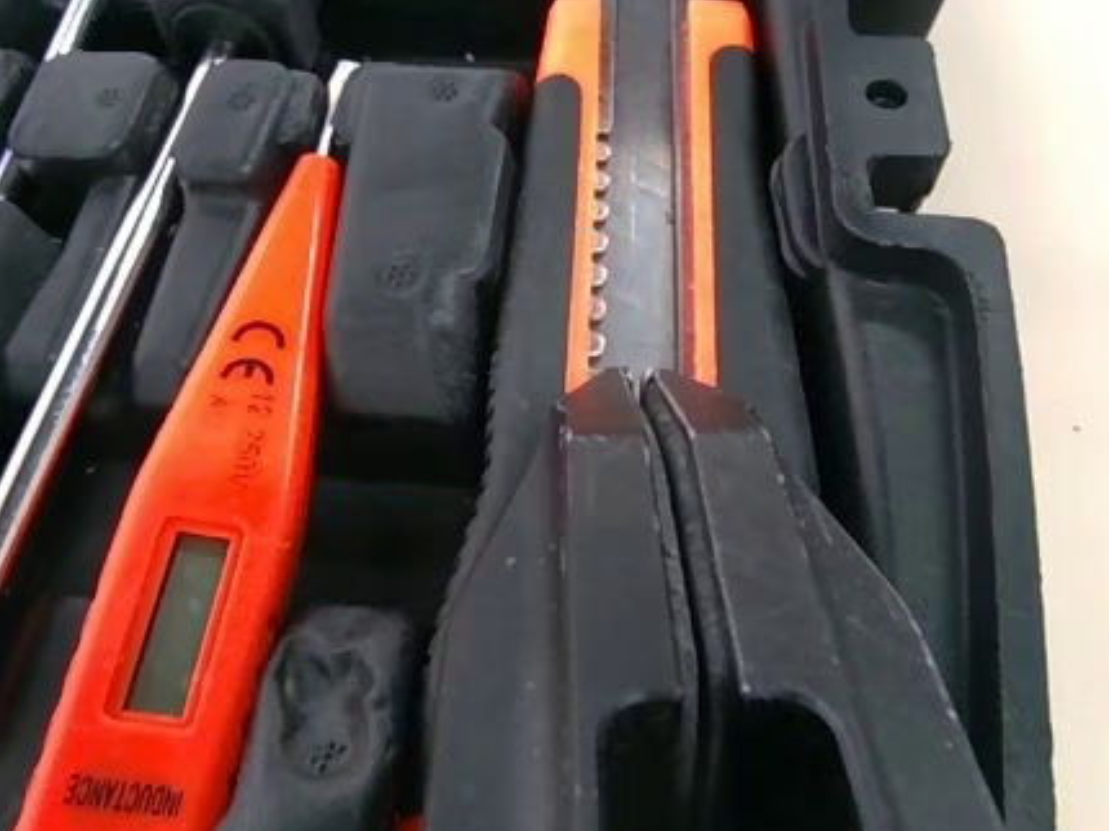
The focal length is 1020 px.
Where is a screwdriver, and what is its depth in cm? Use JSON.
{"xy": [130, 788], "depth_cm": 8.6}
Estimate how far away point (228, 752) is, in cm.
8.8
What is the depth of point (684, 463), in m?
0.080
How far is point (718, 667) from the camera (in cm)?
6.0
